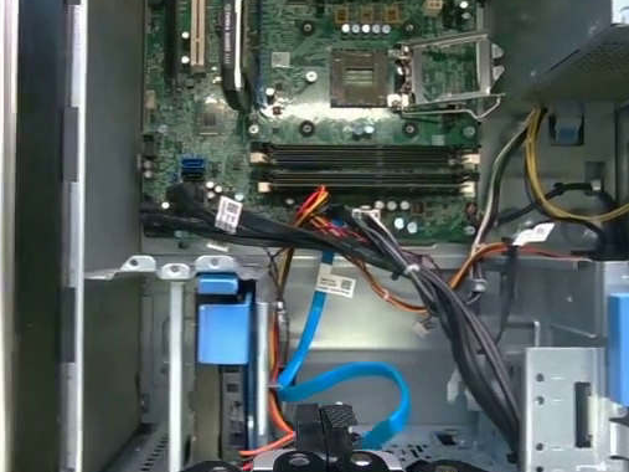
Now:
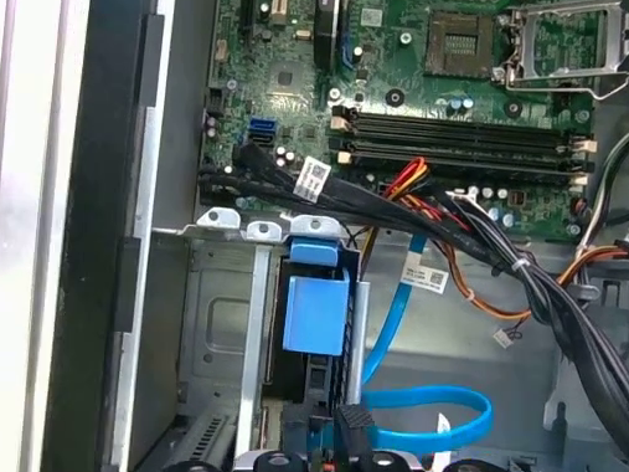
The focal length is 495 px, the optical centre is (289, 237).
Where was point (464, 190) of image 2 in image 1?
[370, 206]
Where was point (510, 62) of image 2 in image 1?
[403, 90]
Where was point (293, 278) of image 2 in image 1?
[203, 307]
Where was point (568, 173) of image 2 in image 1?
[456, 184]
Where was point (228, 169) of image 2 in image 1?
[165, 205]
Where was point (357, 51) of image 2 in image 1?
[269, 91]
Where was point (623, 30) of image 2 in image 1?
[491, 58]
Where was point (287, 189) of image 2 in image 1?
[209, 223]
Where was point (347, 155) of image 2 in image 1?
[266, 185]
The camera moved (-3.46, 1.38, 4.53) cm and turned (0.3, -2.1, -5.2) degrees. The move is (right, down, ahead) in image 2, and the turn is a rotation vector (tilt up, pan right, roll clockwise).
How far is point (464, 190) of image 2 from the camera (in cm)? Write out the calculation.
Match in image 1: (370, 206)
Lens distortion: small
With the camera's turn undone = (370, 206) rotated by (-0.3, 2.1, 5.2) degrees = (391, 217)
Shift in x = 391 - 464 = -73 px
Pixels from centre = 391 - 289 = 102 px
Depth = (focal length · move right - pixels from centre · move ahead) / shift = (495 · (-3.46) - 102 · 4.53) / (-73) = (-1712.7 - 462.06) / (-73) = -2174.76 / (-73) = 29.8 cm
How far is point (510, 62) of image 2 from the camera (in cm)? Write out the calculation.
Match in image 1: (403, 90)
Lens distortion: small
With the camera's turn undone = (403, 90) rotated by (-0.3, 2.1, 5.2) degrees = (435, 103)
Shift in x = 435 - 510 = -75 px
Pixels from centre = 435 - 289 = 146 px
Depth = (focal length · move right - pixels from centre · move ahead) / shift = (495 · (-3.46) - 146 · 4.53) / (-75) = (-1712.7 - 661.38) / (-75) = -2374.08 / (-75) = 31.7 cm
